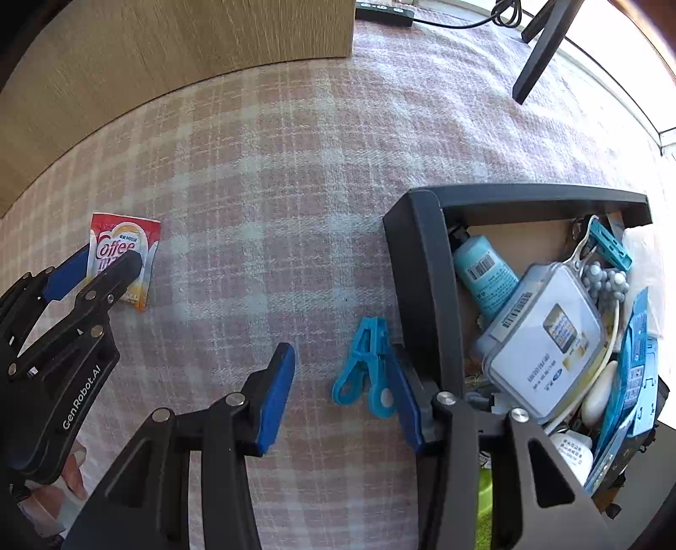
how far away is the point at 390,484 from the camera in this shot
The camera is 14.1 cm from the point at 390,484.
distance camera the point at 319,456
Looks like 13.6 cm.
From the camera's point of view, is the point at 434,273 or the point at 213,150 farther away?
The farther one is the point at 213,150.
